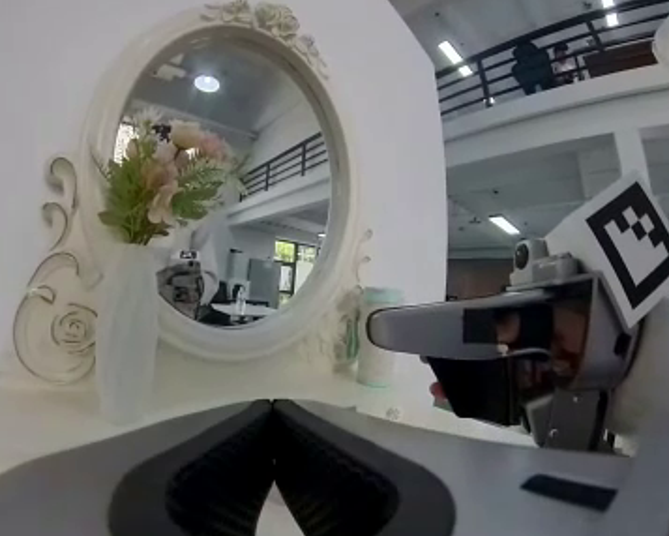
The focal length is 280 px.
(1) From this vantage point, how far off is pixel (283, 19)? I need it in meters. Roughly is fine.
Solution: 0.47 m
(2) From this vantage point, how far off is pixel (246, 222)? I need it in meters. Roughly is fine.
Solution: 0.48 m
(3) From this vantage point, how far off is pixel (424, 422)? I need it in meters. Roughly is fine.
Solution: 0.58 m
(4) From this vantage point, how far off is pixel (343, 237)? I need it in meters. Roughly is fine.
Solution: 0.59 m
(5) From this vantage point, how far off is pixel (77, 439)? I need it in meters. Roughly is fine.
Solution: 0.19 m
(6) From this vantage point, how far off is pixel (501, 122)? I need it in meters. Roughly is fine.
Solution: 2.40 m
